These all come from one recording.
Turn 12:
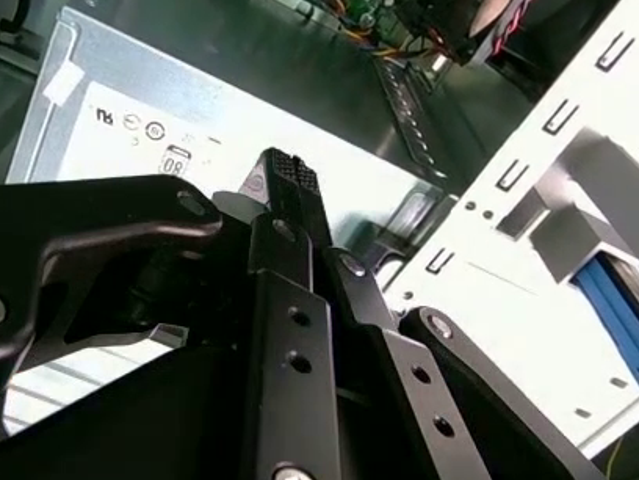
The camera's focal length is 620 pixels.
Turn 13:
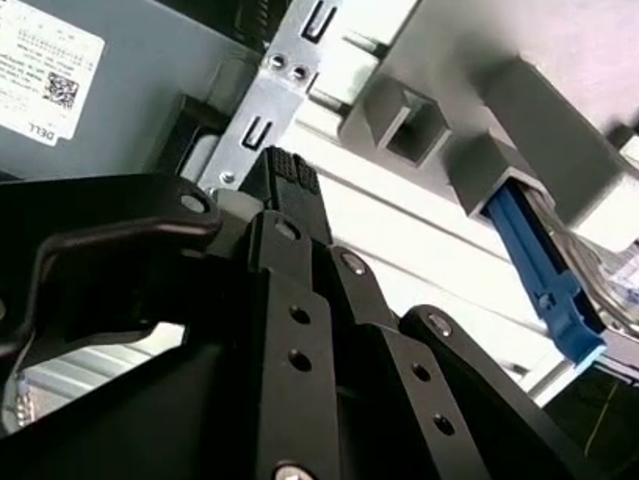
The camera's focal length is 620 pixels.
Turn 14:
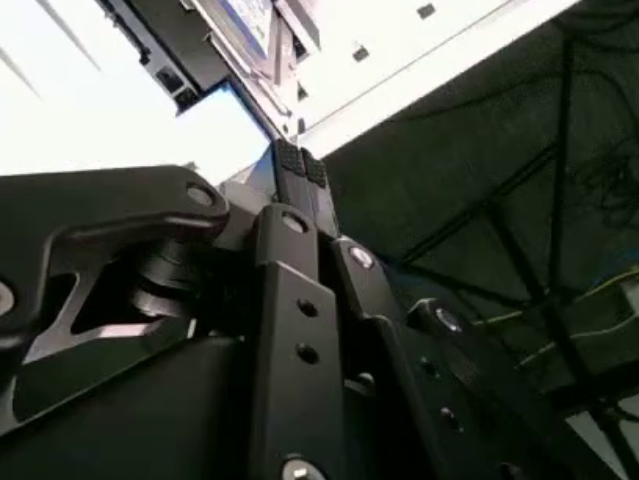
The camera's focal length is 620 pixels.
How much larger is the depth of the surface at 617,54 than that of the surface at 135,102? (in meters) 0.865 metres.
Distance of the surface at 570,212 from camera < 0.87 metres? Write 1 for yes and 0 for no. 0
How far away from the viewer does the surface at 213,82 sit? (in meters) 0.185 metres.
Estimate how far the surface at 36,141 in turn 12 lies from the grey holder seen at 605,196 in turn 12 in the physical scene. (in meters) 0.305 metres.
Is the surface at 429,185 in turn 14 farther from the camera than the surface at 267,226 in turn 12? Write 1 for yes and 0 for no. 1
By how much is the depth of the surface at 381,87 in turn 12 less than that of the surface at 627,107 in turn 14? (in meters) 0.983 metres.
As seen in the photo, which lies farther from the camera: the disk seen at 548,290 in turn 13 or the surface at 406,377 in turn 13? The disk seen at 548,290 in turn 13.
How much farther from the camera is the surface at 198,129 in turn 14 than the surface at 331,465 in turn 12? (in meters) 0.120 metres.
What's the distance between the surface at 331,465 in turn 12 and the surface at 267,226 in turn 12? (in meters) 0.062 metres.
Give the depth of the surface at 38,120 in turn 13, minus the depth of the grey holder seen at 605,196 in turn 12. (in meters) -0.171 metres.
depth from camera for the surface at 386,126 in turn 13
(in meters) 0.336 metres.
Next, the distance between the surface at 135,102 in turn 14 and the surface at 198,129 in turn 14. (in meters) 0.177 metres.
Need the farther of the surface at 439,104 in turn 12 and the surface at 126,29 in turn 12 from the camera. The surface at 439,104 in turn 12.
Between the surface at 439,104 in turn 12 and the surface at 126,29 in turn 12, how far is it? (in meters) 0.155 metres.
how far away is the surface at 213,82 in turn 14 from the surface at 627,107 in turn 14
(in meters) 1.273 metres.
